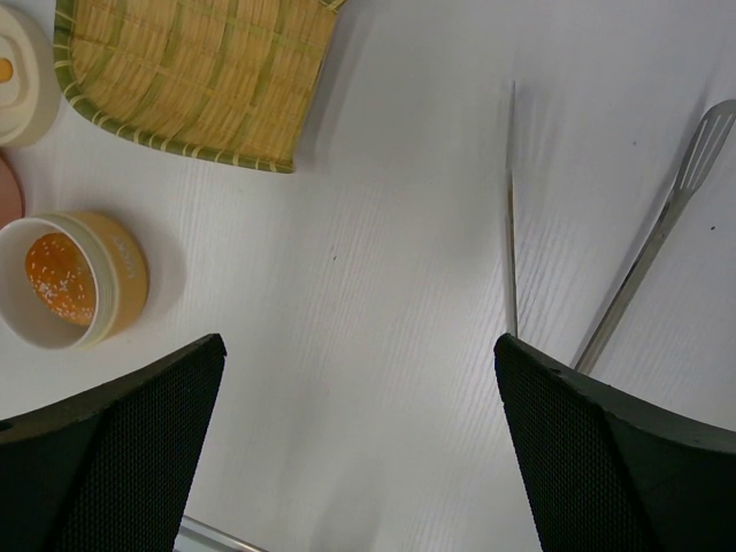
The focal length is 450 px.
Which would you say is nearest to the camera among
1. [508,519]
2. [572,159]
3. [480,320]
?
[572,159]

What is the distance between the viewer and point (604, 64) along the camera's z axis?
0.956 ft

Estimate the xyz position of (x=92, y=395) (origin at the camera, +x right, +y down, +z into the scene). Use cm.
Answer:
(-5.8, 2.4, 9.3)

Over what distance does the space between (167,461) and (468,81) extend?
297 millimetres

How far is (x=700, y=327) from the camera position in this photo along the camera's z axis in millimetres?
308

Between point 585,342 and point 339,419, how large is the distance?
0.204m

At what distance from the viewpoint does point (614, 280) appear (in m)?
0.314

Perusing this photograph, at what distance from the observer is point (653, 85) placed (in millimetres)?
288

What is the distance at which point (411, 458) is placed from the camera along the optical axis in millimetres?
374

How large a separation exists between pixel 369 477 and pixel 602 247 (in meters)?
0.262

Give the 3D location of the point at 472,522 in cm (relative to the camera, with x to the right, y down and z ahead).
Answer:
(8.7, 20.3, 37.3)

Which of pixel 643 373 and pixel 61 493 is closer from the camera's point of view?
pixel 61 493

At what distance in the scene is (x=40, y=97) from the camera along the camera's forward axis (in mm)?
368

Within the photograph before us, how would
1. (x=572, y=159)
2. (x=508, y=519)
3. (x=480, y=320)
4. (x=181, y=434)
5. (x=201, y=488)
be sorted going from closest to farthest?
(x=181, y=434)
(x=572, y=159)
(x=480, y=320)
(x=508, y=519)
(x=201, y=488)

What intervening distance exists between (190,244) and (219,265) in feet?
0.101

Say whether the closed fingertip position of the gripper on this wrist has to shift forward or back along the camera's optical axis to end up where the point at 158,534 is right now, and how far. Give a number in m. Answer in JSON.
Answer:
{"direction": "back", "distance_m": 0.047}

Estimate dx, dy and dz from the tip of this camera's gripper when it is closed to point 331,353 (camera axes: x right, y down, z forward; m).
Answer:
(-0.026, 0.041, 0.223)

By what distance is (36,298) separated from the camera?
38.1cm

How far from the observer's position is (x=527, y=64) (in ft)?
0.988

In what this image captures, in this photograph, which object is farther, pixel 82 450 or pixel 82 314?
pixel 82 314

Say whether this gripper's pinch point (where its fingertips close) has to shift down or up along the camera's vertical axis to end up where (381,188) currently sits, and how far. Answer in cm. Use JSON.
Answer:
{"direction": "up", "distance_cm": 8.9}

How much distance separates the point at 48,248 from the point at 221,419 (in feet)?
0.656

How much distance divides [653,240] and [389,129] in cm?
19.9

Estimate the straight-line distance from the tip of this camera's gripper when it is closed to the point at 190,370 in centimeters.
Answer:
5.3

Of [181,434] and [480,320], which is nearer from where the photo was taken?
[181,434]

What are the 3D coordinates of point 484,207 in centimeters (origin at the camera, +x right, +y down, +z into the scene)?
(8.4, -5.2, 32.4)

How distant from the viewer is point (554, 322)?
32.8 cm
